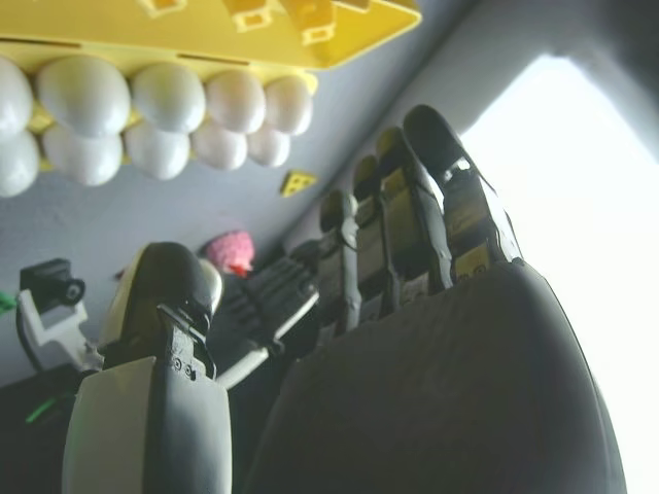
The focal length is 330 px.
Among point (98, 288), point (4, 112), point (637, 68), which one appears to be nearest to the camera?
point (4, 112)

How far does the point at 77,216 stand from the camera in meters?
0.289

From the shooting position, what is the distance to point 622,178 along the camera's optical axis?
0.259 m

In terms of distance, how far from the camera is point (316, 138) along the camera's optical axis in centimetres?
37.4

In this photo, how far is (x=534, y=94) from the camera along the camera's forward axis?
0.922 feet

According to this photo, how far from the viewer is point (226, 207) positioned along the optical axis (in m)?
0.412

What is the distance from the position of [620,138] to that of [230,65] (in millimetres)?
283

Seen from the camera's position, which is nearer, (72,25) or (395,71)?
(72,25)

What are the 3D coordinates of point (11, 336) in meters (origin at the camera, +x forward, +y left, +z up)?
(0.418, 0.433, -0.103)

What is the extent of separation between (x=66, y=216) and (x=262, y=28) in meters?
0.232

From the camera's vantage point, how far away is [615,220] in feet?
0.907

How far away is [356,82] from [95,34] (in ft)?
0.746

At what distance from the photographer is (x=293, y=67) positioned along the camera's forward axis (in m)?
0.225

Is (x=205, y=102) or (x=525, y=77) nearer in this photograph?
(x=205, y=102)

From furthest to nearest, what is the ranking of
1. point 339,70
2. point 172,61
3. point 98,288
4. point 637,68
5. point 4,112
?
point 98,288
point 339,70
point 637,68
point 172,61
point 4,112

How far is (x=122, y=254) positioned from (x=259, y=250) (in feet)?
0.844

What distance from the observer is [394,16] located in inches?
7.51

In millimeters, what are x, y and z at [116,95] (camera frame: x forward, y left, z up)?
(162, 114, 79)

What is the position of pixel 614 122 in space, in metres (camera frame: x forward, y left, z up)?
(0.248, -0.200, 0.101)

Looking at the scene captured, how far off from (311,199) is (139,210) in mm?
254

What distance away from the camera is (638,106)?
0.763 ft

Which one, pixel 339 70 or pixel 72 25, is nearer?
pixel 72 25

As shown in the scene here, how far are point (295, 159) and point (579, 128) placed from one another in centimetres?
27.7
